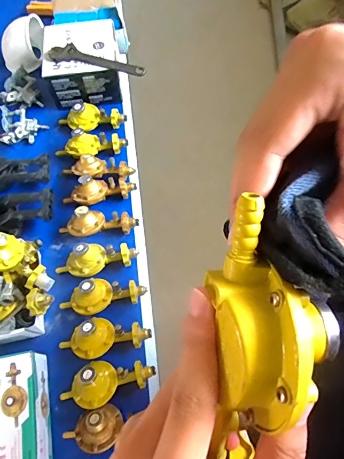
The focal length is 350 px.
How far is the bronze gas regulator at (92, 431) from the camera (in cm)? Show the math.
Edges: (79, 448), (118, 409)
Actual size parallel to the image plane: about 9.6 cm
Size in pixels = sqrt((118 - 79)^2 + (448 - 409)^2) = 55 px
Distance = focal length * actual size / size in pixels = 350 * 9.6 / 55 = 61.1 cm
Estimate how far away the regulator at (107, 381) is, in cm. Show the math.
Edges: (60, 400), (142, 364)
Actual size parallel to the image plane: about 16.2 cm
Size in pixels = sqrt((142 - 60)^2 + (400 - 364)^2) = 90 px
Distance = focal length * actual size / size in pixels = 350 * 16.2 / 90 = 63.0 cm
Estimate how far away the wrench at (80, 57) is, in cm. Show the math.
Edges: (45, 53), (145, 69)
Actual size parallel to the image plane: about 24.4 cm
Size in pixels = sqrt((145 - 45)^2 + (69 - 53)^2) = 101 px
Distance = focal length * actual size / size in pixels = 350 * 24.4 / 101 = 84.6 cm
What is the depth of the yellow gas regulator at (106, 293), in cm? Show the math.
Edges: (60, 304), (136, 303)
Actual size parallel to the image plane: about 15.2 cm
Size in pixels = sqrt((136 - 60)^2 + (304 - 303)^2) = 76 px
Distance = focal length * actual size / size in pixels = 350 * 15.2 / 76 = 70.0 cm
